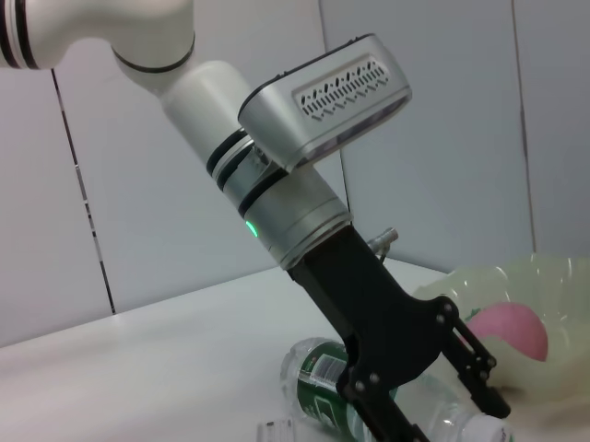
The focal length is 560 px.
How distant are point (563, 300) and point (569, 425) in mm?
174

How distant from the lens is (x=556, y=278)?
0.541 m

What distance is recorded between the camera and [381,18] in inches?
29.33

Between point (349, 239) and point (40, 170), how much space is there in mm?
575

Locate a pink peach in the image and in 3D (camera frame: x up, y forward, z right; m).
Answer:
[512, 334], at (-0.085, 0.423, 0.158)

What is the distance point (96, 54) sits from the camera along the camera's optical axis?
2.495 feet

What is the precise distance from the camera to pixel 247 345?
614mm

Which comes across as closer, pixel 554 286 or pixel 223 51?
pixel 554 286

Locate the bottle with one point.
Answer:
(332, 388)

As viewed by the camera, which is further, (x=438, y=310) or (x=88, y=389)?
(x=88, y=389)

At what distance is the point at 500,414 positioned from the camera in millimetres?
334

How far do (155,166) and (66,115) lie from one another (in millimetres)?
133

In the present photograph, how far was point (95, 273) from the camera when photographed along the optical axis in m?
0.792

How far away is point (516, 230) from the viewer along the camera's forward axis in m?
0.613

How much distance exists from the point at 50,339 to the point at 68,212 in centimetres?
17.1

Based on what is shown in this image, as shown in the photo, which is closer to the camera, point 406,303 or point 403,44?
point 406,303

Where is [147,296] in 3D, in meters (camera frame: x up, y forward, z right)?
(-0.111, 0.832, -0.228)

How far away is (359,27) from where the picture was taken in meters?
0.797

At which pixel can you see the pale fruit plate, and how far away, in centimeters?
(553,286), 54.0 centimeters

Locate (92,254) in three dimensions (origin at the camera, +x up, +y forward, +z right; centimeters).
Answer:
(-4.6, 78.8, -29.3)
